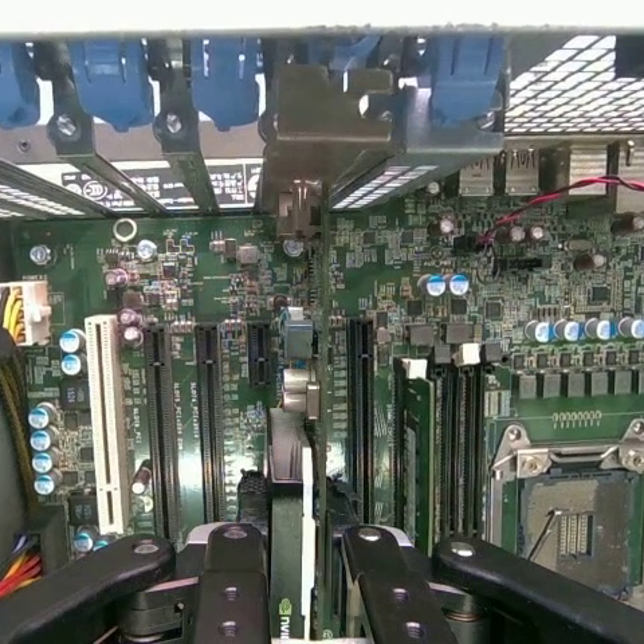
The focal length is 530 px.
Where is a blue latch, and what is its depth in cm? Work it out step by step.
Location: (108, 74)
Opposite edges: (78, 90), (146, 78)
Apparent size = sqrt((146 - 78)^2 + (90 - 78)^2) = 69 px
Actual size: about 1.2 cm
Depth = focal length * actual size / apparent size = 530 * 1.2 / 69 = 9.2 cm
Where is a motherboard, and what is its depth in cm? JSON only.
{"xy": [592, 322], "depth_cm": 21.8}
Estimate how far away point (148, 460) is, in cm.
21.8
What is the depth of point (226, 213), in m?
0.210
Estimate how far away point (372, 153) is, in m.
0.110
